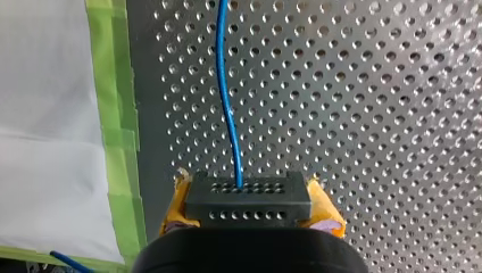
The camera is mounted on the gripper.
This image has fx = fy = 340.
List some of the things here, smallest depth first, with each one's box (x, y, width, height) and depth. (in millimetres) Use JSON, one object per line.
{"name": "green masking tape", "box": [86, 0, 61, 267], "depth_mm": 324}
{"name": "white paper sheet", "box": [0, 0, 124, 263], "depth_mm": 439}

